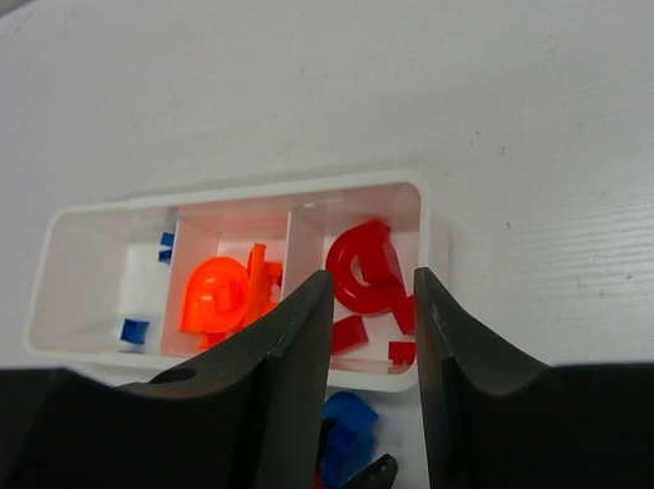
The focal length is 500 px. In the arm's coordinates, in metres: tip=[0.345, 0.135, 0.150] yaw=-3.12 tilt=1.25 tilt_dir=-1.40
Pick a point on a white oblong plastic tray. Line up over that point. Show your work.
White oblong plastic tray: at (102, 277)
Spot straight below the gripper: (485, 325)
Gap right in the image ≈ -0.280 m
Gap up in the image ≈ 0.049 m
Image right, in the arm's axes = (cos(yaw), sin(yaw)) = (cos(-3.12), sin(-3.12)) = (-1.000, -0.022)
Image up, in the arm's axes = (-sin(yaw), cos(yaw)) = (0.022, -1.000)
Move = gap right × image right + gap up × image up = -0.280 × (-1.000, -0.022) + 0.049 × (0.022, -1.000) = (0.281, -0.043) m
Goal = tip + move = (0.345, 0.135) + (0.281, -0.043) = (0.626, 0.092) m
Distance to move = √(0.281² + (-0.043)²) = 0.284 m
Lined up to begin with (within 0.02 m)? 0.284 ≥ 0.02, so no
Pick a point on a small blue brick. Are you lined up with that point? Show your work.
Small blue brick: at (132, 334)
Spot straight below the gripper: (485, 325)
Gap right in the image ≈ -0.253 m
Gap up in the image ≈ 0.007 m
Image right, in the arm's axes = (cos(yaw), sin(yaw)) = (cos(-3.12), sin(-3.12)) = (-1.000, -0.022)
Image up, in the arm's axes = (-sin(yaw), cos(yaw)) = (0.022, -1.000)
Move = gap right × image right + gap up × image up = -0.253 × (-1.000, -0.022) + 0.007 × (0.022, -1.000) = (0.253, -0.001) m
Goal = tip + move = (0.345, 0.135) + (0.253, -0.001) = (0.598, 0.134) m
Distance to move = √(0.253² + (-0.001)²) = 0.253 m
Lined up (within 0.02 m)? 0.253 ≥ 0.02, so no
